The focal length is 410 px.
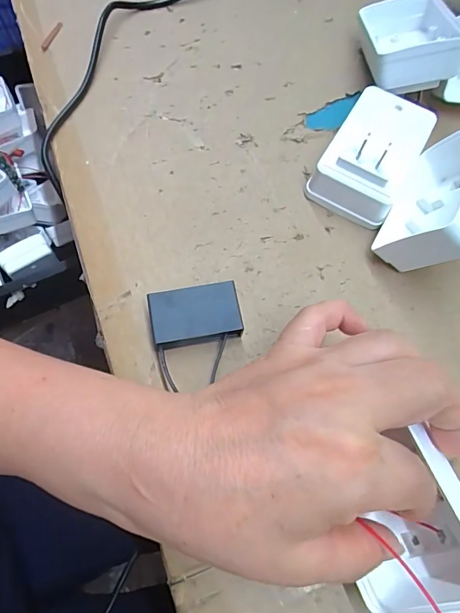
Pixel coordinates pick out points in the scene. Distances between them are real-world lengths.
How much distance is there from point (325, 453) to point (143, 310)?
13.9 cm

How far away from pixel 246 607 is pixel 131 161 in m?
0.258

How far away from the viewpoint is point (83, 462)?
14.5 cm

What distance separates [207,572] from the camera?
18.7 centimetres

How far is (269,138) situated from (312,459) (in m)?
0.230

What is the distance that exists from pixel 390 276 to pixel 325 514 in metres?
0.164

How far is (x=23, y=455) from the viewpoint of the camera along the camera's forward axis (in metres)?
0.151

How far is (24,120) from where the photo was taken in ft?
1.736

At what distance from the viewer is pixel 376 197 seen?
0.243m

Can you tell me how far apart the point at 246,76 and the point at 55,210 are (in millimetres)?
304

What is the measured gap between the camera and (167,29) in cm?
32.5

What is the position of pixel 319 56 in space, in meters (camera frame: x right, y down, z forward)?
(0.070, -0.196, 0.318)

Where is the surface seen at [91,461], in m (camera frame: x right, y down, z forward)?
(-0.049, 0.055, 0.144)

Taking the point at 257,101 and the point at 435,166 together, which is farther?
the point at 257,101

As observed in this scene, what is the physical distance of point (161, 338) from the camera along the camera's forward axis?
0.686ft

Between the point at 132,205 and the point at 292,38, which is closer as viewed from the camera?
the point at 132,205

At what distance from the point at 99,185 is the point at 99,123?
0.051 m

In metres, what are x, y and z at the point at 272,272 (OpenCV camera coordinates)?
(0.026, -0.021, 0.247)

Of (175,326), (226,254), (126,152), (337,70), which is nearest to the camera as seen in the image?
(175,326)

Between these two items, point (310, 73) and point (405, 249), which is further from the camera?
point (310, 73)

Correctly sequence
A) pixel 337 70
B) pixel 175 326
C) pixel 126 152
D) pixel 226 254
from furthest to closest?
pixel 337 70, pixel 126 152, pixel 226 254, pixel 175 326

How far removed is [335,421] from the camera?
0.132 metres

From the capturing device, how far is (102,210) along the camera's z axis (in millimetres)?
257
